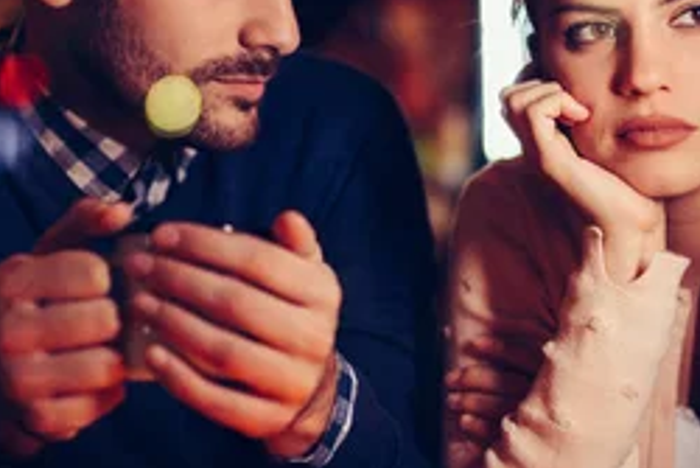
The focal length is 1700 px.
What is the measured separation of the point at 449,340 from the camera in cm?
140

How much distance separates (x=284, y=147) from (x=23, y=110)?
23 centimetres

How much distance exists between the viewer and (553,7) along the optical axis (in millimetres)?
1331

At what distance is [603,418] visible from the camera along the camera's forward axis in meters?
1.25

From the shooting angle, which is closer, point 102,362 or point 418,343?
point 102,362

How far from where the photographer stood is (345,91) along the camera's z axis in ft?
5.05

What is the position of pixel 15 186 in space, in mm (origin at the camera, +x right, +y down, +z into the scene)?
(-288, -41, 1457)

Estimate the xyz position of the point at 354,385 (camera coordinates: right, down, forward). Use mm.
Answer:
(3, 115, 1298)

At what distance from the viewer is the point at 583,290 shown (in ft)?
4.14

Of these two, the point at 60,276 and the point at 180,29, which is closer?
the point at 60,276

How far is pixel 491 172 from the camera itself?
146 cm

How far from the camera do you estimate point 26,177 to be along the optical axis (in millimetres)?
1455

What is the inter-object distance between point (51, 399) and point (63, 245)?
0.11 m

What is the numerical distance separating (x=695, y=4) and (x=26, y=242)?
1.93 ft

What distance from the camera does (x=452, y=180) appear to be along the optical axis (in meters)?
4.42

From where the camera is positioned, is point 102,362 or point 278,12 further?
point 278,12

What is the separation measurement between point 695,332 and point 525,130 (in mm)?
220

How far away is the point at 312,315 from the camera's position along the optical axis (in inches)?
45.3

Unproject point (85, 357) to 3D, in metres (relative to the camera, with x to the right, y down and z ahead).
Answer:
(-0.18, 0.08, 1.14)

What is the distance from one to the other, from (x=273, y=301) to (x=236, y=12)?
1.00 feet

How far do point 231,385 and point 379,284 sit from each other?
1.11 feet
